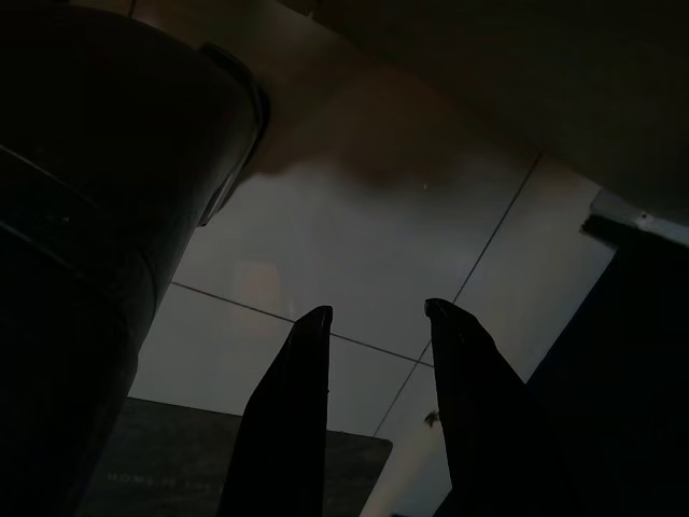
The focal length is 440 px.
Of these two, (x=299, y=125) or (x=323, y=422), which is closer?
(x=323, y=422)

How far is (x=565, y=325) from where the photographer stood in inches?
28.28

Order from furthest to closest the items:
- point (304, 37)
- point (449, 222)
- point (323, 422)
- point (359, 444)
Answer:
1. point (359, 444)
2. point (449, 222)
3. point (304, 37)
4. point (323, 422)

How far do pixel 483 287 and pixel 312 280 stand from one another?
26.6cm

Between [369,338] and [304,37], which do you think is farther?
[369,338]

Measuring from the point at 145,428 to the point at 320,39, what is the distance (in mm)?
621

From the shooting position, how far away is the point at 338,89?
51.7 cm

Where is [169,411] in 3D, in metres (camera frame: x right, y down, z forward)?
(-0.274, 0.252, 0.671)

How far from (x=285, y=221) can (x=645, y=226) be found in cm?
49.0

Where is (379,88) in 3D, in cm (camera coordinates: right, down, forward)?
(4.3, -19.7, 52.3)

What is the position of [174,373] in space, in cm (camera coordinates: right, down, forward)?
(-25.4, 18.4, 64.4)

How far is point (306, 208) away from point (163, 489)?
1.806ft

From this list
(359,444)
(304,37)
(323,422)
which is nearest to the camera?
(323,422)

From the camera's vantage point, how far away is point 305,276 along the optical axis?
2.029 ft

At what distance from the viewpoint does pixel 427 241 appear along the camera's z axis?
62.2 cm

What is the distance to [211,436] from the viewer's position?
70.8cm

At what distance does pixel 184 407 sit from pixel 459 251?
19.22 inches

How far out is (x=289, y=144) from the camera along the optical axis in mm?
537

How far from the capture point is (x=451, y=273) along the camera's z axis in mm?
649

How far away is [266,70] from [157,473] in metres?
0.656

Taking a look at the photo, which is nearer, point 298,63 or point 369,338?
point 298,63

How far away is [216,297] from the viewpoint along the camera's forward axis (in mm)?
613

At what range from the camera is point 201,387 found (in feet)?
2.173
